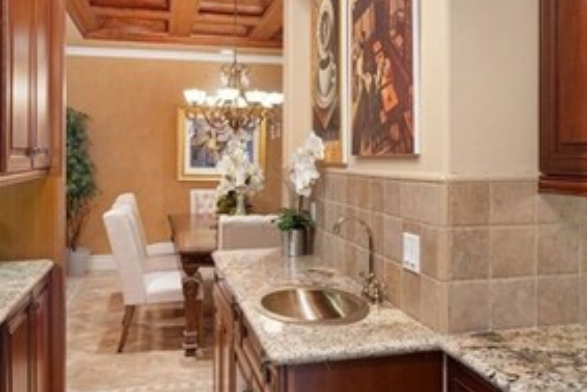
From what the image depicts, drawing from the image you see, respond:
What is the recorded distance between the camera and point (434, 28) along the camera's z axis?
5.88 feet

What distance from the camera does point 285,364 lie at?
5.29ft

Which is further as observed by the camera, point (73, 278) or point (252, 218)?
point (73, 278)

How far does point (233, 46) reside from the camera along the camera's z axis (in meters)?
7.20

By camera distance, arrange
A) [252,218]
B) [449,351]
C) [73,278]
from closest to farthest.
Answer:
[449,351]
[252,218]
[73,278]

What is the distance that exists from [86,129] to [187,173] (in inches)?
51.1

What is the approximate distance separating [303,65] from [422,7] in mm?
1614

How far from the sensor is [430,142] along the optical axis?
6.01 feet

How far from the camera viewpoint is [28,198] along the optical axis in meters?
3.06

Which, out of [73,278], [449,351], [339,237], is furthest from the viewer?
[73,278]

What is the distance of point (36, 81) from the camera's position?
9.26ft

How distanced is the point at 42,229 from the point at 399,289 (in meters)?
1.92

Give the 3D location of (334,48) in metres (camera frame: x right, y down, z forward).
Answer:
(0.21, -0.72, 2.83)

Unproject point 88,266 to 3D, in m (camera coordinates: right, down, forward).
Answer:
(-2.43, 0.82, 7.21)

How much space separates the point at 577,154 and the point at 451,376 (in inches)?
28.3

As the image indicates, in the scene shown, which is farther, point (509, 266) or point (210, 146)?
point (210, 146)

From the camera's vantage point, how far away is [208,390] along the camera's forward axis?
3.75m

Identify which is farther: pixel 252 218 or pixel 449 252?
pixel 252 218

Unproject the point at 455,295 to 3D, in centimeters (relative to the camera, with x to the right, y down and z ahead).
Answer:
(48, 29, 171)

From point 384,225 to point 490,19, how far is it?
826 mm

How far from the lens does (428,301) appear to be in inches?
71.3

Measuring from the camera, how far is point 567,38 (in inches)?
63.2

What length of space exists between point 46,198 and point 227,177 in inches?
53.2
